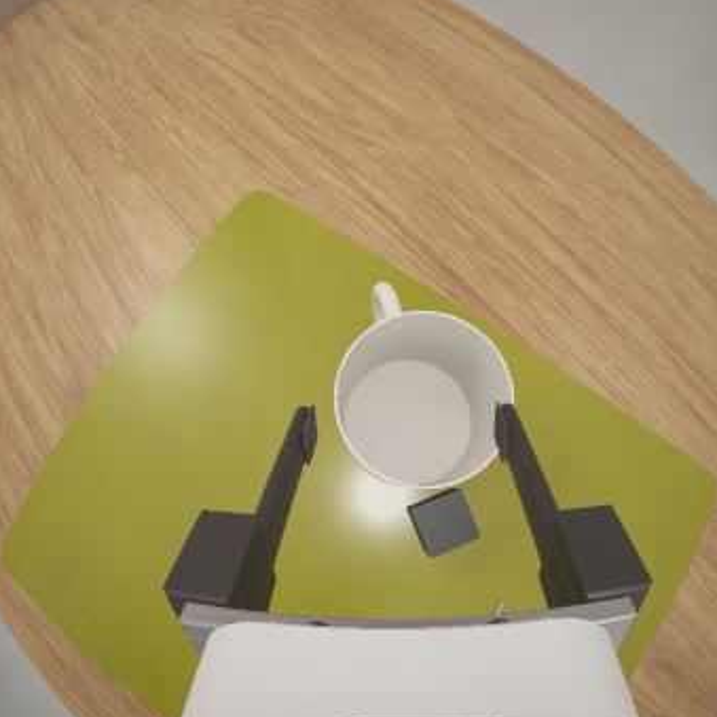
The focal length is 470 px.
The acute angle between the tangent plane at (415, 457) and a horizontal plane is 0 deg.
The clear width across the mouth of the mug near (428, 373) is 8.7 cm.
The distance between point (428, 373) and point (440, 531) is 11.0 cm.
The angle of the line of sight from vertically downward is 15 deg.
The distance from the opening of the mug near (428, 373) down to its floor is 9.1 cm.
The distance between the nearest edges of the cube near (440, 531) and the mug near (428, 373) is 0.8 cm.
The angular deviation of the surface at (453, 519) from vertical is 90 deg.
